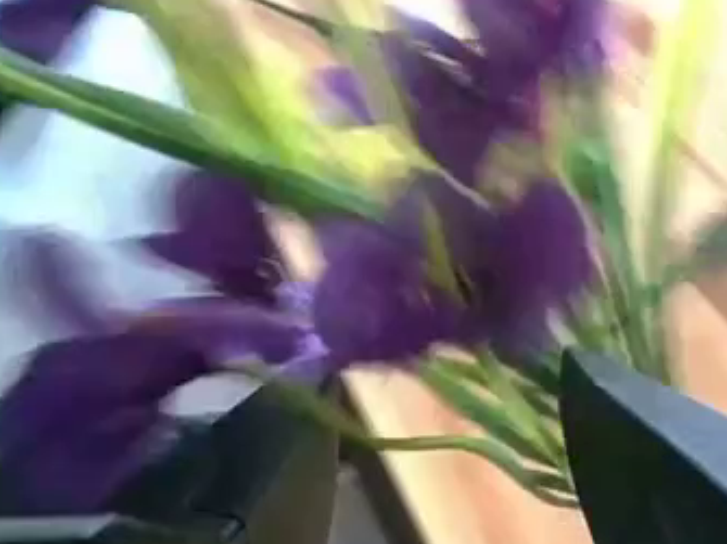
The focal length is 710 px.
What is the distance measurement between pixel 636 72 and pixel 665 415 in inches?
13.15

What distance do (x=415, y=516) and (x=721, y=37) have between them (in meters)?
0.294

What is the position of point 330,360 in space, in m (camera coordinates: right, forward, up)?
(-0.004, 0.099, -0.012)

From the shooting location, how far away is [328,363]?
0.322ft

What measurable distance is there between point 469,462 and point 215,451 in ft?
1.025

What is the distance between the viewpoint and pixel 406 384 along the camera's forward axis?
15.65 inches

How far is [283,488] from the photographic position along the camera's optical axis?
70 mm

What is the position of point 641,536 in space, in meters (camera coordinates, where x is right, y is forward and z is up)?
(0.032, 0.079, -0.030)

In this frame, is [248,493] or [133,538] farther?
[248,493]

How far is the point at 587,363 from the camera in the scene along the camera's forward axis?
9.7 cm

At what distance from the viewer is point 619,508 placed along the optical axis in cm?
8.4

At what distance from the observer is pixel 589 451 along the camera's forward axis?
93mm

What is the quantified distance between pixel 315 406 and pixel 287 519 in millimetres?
14

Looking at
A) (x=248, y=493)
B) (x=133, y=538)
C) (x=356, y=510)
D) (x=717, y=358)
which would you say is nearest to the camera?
(x=133, y=538)

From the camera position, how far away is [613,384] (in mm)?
88

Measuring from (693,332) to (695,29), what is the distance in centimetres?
16.1

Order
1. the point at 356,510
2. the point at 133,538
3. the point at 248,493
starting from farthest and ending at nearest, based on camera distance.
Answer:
1. the point at 356,510
2. the point at 248,493
3. the point at 133,538

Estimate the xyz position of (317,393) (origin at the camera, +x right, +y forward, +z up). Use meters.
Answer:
(-0.005, 0.087, -0.015)

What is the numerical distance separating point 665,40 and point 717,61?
0.032 m

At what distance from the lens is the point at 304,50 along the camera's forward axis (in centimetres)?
51.9

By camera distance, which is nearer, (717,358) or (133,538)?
(133,538)

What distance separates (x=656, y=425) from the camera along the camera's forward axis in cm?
7.6

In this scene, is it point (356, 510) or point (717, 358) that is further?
point (356, 510)
